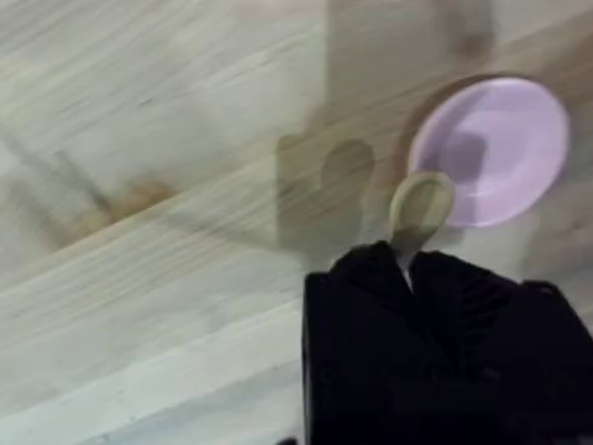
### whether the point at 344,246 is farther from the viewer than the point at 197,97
Yep

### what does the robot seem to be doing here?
it seems to be holding a spoon near a small round dish, maybe to place it there or scoop with it.

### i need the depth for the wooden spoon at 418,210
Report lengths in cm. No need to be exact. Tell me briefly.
Depth: 19 centimeters.

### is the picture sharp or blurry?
pretty blurry

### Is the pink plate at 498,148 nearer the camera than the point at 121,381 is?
Yep

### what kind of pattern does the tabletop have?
streaky wood grain

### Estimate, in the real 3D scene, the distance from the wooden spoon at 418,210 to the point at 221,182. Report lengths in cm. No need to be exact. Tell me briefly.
~10 centimeters

